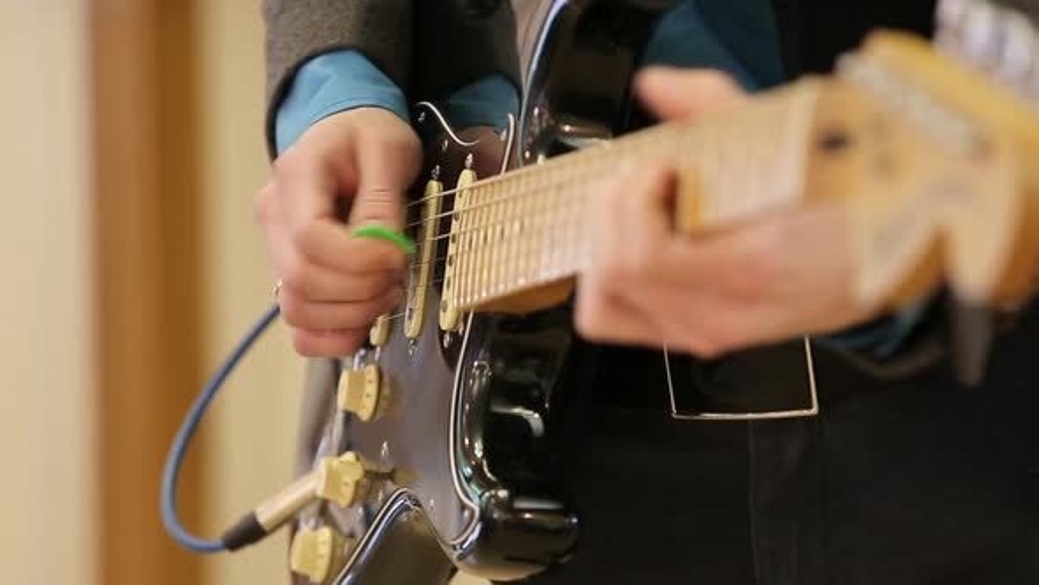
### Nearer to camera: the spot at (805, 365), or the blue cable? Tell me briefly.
The spot at (805, 365) is closer to the camera.

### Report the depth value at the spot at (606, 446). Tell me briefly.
Approximately 980 mm.

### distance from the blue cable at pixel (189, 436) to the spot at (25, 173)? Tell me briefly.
Looks like 514 mm.

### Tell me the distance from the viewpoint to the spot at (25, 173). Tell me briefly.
Estimated at 1767 mm.

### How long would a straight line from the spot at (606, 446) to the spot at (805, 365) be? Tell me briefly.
Somewhere around 142 mm.

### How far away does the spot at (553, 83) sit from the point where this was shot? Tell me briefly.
About 916 mm.

